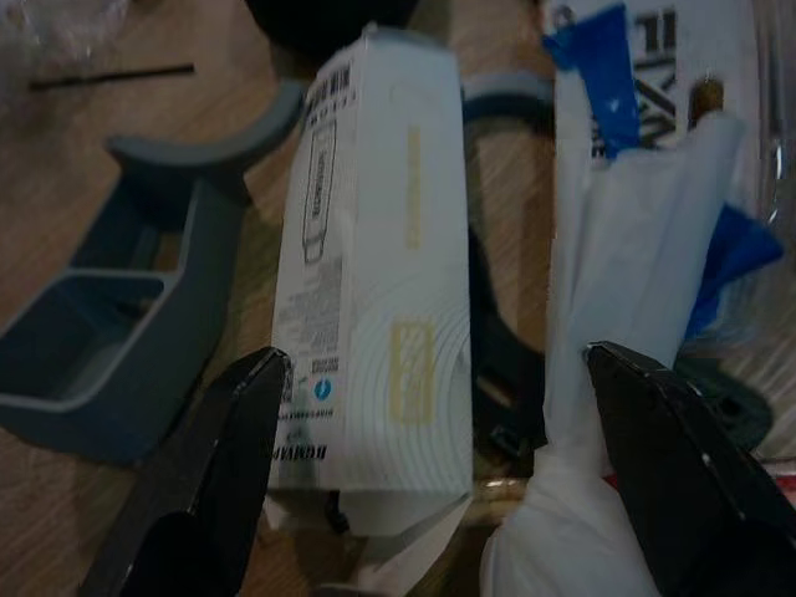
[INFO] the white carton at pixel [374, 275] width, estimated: 5cm
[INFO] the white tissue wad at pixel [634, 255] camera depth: 11cm
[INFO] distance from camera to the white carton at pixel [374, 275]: 12cm
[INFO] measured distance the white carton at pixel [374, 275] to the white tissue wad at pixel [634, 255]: 6cm
